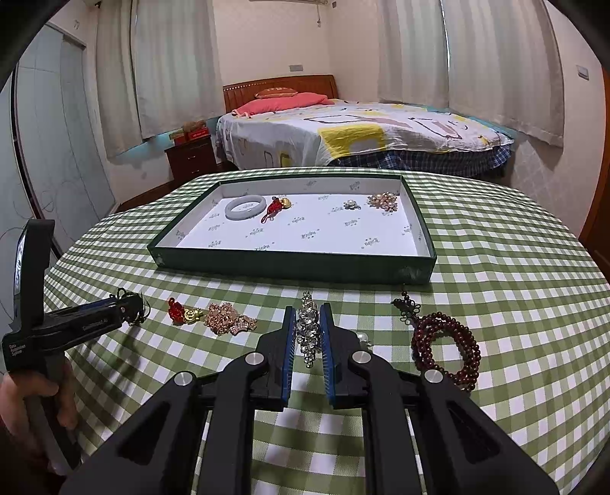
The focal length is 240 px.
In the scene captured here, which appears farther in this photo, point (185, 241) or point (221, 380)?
point (185, 241)

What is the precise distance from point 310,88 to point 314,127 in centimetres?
231.4

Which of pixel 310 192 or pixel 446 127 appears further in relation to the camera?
pixel 446 127

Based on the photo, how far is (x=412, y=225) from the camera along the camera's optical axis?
0.880 ft

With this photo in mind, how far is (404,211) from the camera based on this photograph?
0.310 m

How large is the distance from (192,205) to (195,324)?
8.55 inches

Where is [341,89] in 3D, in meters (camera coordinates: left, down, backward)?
(-0.407, -2.010, -2.297)

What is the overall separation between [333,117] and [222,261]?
2.531 feet

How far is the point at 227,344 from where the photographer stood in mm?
177

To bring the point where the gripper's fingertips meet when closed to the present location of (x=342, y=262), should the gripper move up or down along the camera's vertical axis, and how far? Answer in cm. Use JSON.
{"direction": "up", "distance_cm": 3.1}

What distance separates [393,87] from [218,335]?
2.257 metres

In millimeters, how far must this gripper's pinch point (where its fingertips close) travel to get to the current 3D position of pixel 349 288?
93

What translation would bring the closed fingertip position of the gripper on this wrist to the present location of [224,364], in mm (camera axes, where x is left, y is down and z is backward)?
(66, 49, -32)

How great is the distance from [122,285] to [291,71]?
285.2 centimetres

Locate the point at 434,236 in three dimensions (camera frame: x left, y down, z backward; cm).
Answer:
(-16.0, -2.4, -26.5)

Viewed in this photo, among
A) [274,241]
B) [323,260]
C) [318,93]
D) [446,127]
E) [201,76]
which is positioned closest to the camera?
[323,260]

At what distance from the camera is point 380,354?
6.19 inches

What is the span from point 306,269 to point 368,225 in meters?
0.119

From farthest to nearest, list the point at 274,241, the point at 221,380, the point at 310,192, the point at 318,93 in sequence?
the point at 318,93 → the point at 310,192 → the point at 274,241 → the point at 221,380

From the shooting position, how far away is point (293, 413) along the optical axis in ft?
0.424

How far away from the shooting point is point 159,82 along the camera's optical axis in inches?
57.21

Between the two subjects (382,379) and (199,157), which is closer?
(382,379)

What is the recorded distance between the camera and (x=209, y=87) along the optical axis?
173.4cm

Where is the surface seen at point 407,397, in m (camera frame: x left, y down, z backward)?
(-0.033, 0.047, -0.062)

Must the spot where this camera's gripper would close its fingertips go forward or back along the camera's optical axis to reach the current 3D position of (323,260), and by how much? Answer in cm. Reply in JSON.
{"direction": "forward", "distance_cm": 7.5}

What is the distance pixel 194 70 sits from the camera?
1.568 m

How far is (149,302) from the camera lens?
220 millimetres
